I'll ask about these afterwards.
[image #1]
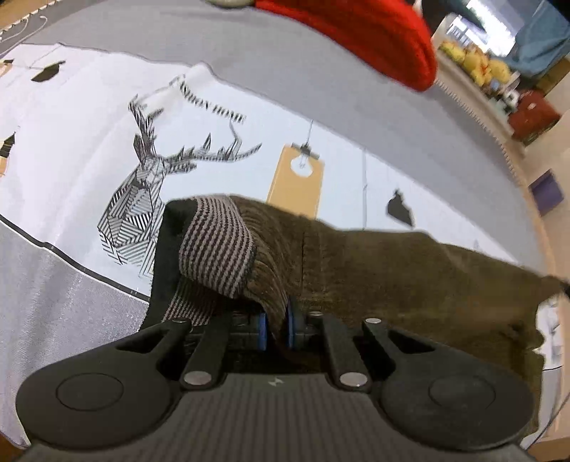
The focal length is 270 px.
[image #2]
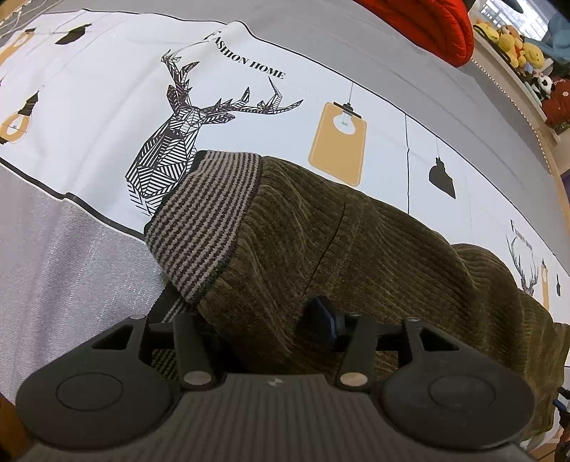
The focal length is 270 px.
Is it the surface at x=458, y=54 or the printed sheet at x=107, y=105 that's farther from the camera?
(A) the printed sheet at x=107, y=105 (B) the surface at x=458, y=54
B
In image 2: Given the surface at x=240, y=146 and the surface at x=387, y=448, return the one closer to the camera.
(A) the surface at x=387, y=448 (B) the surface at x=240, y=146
A
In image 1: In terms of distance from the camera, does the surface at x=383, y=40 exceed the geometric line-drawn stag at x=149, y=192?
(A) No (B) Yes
B
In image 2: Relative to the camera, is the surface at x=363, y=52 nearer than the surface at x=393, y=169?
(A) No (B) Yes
A
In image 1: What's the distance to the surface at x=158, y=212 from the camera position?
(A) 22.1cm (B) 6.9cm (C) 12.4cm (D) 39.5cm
A
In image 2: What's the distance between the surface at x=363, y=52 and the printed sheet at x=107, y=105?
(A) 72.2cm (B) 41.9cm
B
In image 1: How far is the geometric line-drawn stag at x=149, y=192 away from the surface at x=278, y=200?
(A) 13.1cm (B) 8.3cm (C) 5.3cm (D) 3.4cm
A
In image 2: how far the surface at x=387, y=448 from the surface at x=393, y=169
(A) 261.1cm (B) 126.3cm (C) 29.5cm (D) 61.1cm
C
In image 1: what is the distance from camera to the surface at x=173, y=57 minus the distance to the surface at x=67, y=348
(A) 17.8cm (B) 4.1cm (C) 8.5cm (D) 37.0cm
A
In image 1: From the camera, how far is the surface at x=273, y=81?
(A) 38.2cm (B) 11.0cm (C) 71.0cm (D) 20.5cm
A
